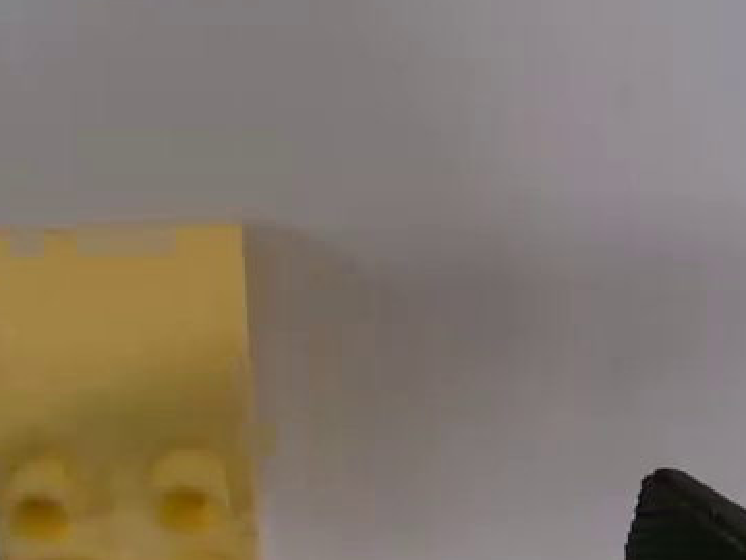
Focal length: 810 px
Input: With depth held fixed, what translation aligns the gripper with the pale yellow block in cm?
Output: left 1.7, up 1.8
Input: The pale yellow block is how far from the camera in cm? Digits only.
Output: 8.9
